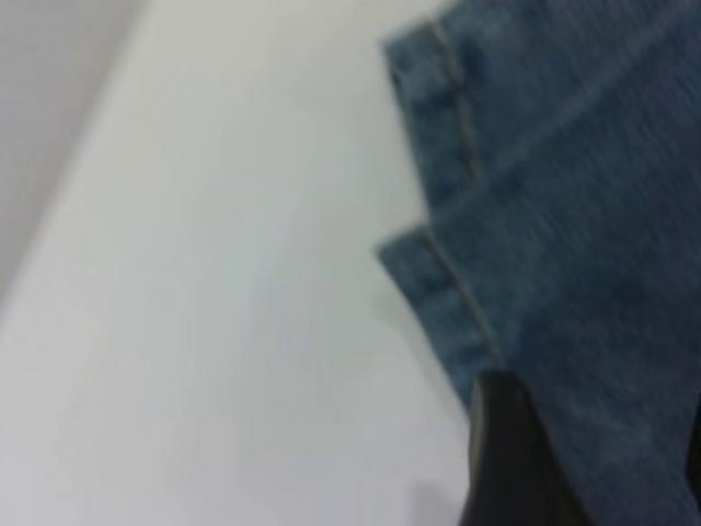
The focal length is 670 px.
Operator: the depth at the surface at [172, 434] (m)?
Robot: 0.235
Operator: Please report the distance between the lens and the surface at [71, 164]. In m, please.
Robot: 0.268
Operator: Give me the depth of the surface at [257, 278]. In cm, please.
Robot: 23.0
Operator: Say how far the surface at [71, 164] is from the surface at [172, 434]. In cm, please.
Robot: 11.5
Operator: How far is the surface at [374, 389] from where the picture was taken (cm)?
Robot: 21.0
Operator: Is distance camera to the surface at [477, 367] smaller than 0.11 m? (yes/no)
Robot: No
